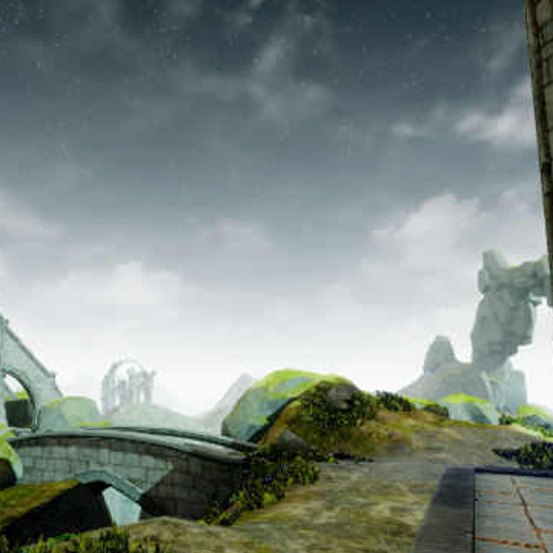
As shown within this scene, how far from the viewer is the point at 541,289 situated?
7016cm

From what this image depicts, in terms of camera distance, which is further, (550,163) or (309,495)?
(309,495)

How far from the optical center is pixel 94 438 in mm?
17752

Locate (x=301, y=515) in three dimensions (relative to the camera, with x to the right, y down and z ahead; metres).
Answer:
(0.43, 4.64, 9.36)

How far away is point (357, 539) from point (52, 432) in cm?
1523

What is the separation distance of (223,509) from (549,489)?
309 inches

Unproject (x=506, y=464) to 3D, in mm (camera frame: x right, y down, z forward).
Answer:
(7075, 6084, 16721)

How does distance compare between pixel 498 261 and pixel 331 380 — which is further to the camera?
pixel 498 261

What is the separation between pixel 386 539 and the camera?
770cm

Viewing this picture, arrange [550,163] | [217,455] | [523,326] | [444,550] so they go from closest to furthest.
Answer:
1. [444,550]
2. [550,163]
3. [217,455]
4. [523,326]

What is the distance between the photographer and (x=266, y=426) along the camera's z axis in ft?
73.2

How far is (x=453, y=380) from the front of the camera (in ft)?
236

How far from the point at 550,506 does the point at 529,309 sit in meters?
67.5

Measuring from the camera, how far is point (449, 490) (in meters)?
10.8

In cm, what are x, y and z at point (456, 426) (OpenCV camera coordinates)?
(740, 650, 2214)

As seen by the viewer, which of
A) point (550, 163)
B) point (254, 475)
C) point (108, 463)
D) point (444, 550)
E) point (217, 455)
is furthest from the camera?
point (108, 463)

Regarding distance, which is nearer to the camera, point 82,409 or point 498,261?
point 82,409

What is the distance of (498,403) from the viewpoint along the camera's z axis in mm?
72520

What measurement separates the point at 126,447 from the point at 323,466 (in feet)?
24.8

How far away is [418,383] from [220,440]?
222 feet

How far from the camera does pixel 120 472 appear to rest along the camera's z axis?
1714 centimetres

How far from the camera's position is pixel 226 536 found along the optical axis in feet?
20.6

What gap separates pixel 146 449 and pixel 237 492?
4.34 metres
